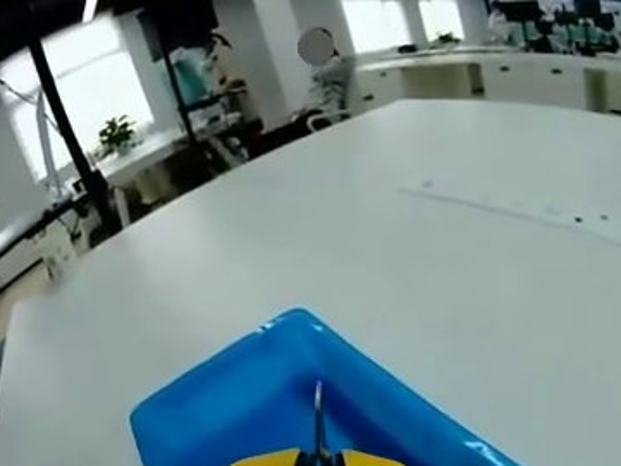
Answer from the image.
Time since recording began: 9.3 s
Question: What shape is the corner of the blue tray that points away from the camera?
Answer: It is a rounded corner.

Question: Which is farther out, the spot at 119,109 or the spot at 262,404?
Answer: The spot at 119,109.

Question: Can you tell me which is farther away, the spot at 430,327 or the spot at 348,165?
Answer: The spot at 348,165.

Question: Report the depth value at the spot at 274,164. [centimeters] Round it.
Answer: 75 centimeters.

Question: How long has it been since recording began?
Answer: 9.3 s

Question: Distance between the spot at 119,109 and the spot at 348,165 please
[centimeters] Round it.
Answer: 398 centimeters.

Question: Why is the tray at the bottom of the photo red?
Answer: The tray at the bottom isn't red; it is blue.

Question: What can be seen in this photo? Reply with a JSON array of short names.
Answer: ["blue tray", "white table", "yellow gripper tips", "green plant", "windows", "people", "white counter", "black metal frame"]

